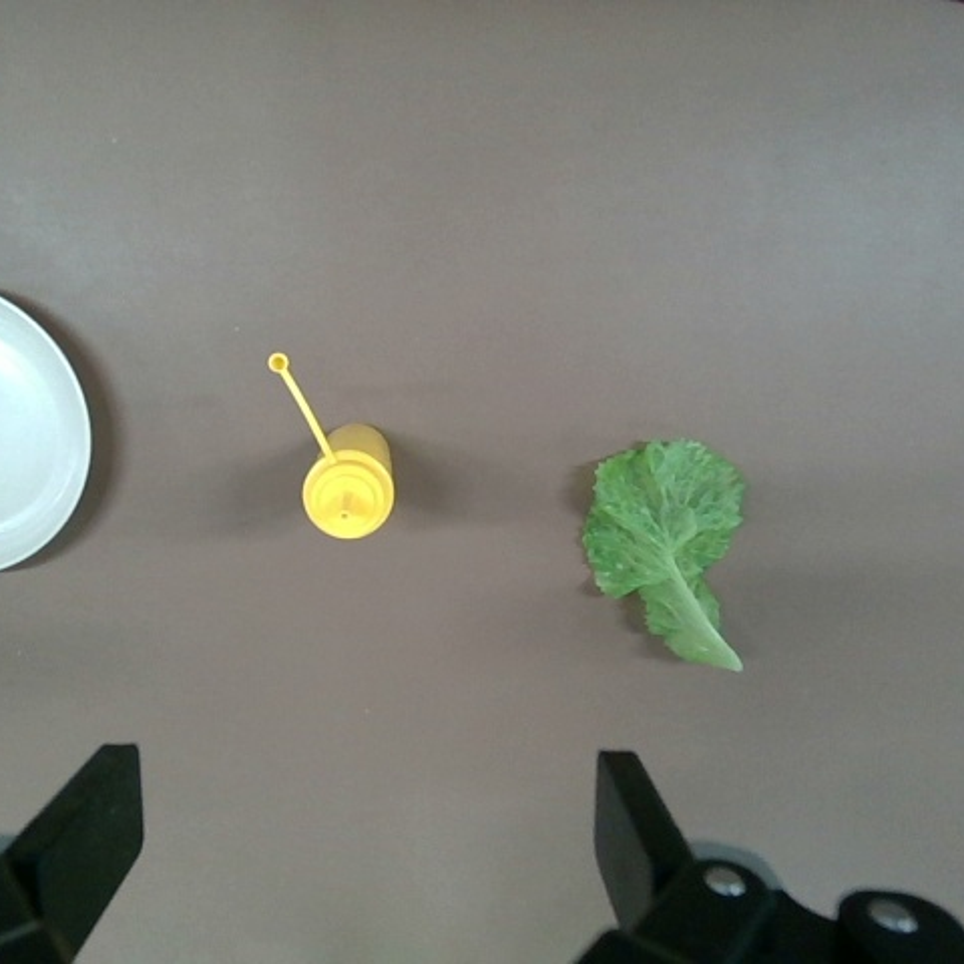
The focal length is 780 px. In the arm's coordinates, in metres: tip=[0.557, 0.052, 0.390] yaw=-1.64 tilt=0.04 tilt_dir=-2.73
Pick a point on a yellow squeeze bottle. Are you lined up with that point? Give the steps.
Yellow squeeze bottle: at (348, 493)
Spot straight below the gripper: (395, 484)
Error right in the picture ≈ -0.022 m
Error up in the picture ≈ 0.019 m
Picture right, in the arm's axes = (cos(yaw), sin(yaw)) = (cos(-1.64), sin(-1.64)) = (-0.069, -0.998)
Picture up, in the arm's axes = (-sin(yaw), cos(yaw)) = (0.998, -0.069)
Move = error right × picture right + error up × picture up = -0.022 × (-0.069, -0.998) + 0.019 × (0.998, -0.069) = (0.020, 0.021) m
Goal = tip + move = (0.557, 0.052) + (0.020, 0.021) = (0.577, 0.073) m
Distance to move = √(0.020² + 0.021²) = 0.029 m
Lined up (within 0.02 m)? 0.029 ≥ 0.02, so no
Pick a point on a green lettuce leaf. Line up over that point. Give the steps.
Green lettuce leaf: at (665, 517)
Spot straight below the gripper: (395, 484)
Error right in the picture ≈ 0.187 m
Error up in the picture ≈ -0.021 m
Picture right, in the arm's axes = (cos(yaw), sin(yaw)) = (cos(-1.64), sin(-1.64)) = (-0.069, -0.998)
Picture up, in the arm's axes = (-sin(yaw), cos(yaw)) = (0.998, -0.069)
Move = error right × picture right + error up × picture up = 0.187 × (-0.069, -0.998) + (-0.021) × (0.998, -0.069) = (-0.034, -0.185) m
Goal = tip + move = (0.557, 0.052) + (-0.034, -0.185) = (0.523, -0.133) m
Distance to move = √((-0.034)² + (-0.185)²) = 0.188 m
Lined up already (within 0.02 m)? 0.188 ≥ 0.02, so no
